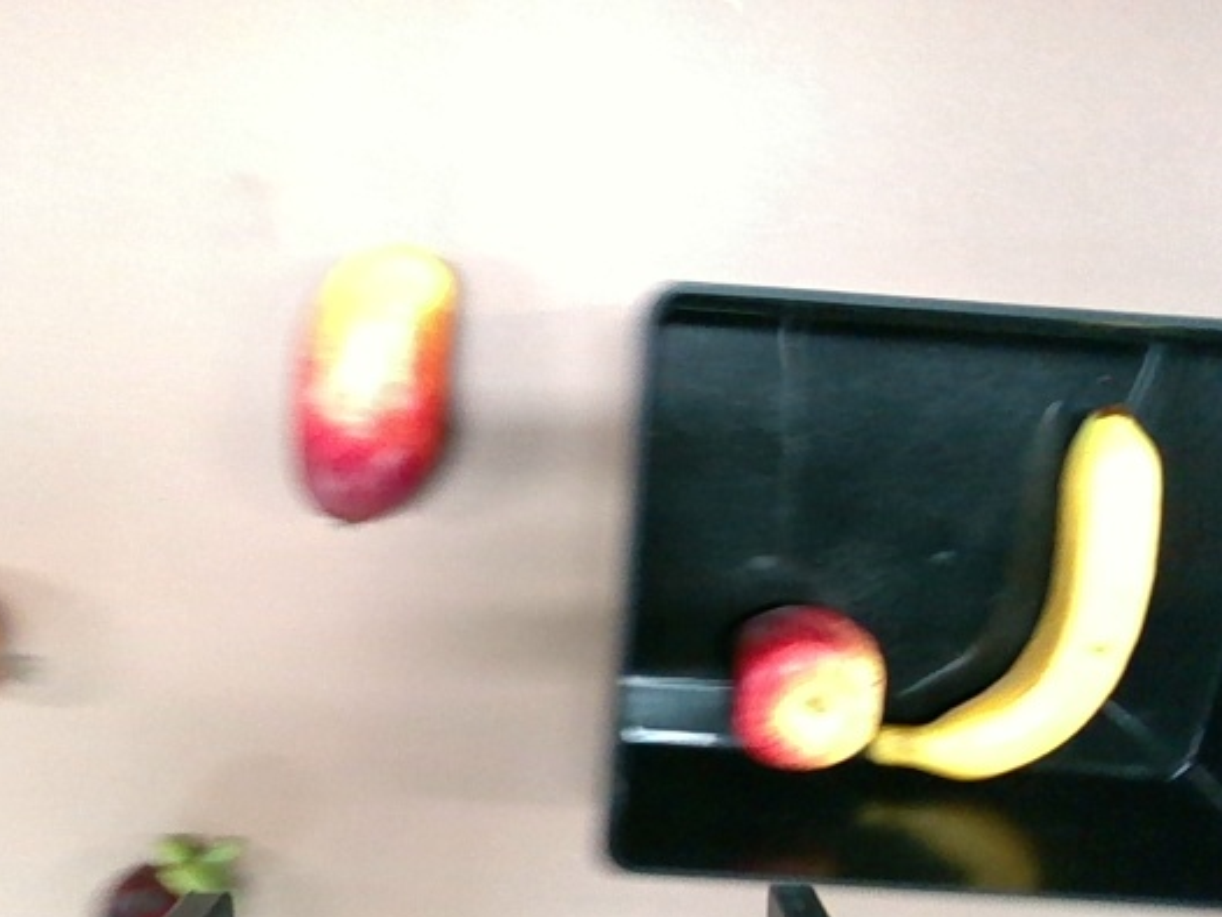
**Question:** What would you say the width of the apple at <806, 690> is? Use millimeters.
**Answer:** Roughly 69 millimeters.

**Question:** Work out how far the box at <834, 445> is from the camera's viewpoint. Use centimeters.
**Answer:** Roughly 41.9 centimeters from the viewpoint.

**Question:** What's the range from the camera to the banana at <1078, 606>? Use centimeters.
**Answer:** 40.6 centimeters or so.

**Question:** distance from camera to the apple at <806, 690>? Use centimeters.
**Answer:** 40.0 centimeters, roughly.

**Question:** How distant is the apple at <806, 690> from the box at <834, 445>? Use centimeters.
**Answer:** I get 11.4 centimeters.

